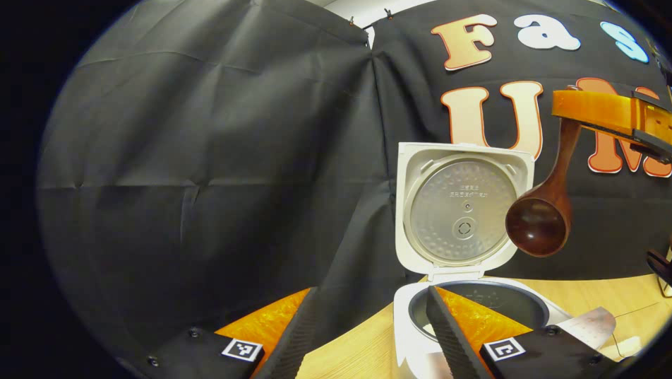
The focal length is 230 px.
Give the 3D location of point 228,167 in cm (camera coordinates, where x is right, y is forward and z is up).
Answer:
(-29.6, 56.6, 6.9)

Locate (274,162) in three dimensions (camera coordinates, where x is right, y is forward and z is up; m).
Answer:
(-0.186, 0.662, 0.090)

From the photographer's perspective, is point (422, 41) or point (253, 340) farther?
point (422, 41)

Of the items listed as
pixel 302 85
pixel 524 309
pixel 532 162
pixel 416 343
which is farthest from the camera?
pixel 302 85

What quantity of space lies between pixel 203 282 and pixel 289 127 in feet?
1.920

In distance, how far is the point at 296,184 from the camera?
709 mm

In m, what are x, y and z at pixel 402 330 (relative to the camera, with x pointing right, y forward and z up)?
(0.074, 0.216, -0.196)

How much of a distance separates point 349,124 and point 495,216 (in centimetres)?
70.2

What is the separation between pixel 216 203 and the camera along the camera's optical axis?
0.540 meters

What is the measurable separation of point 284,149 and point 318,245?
37.1 centimetres

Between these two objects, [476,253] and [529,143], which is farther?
[529,143]

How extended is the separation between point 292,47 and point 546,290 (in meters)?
1.326

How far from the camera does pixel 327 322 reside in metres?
0.710

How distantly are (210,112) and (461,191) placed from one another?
656 mm

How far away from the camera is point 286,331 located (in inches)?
3.47

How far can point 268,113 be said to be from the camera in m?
0.653

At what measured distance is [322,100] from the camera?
803mm

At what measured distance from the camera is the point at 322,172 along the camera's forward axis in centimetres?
78.2

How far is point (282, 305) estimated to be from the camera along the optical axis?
12.0 centimetres

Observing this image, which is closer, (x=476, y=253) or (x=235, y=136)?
(x=476, y=253)

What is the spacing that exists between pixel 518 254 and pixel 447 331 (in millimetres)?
703

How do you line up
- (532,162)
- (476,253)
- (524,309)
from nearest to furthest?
(524,309) < (532,162) < (476,253)

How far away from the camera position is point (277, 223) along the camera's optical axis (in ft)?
2.153
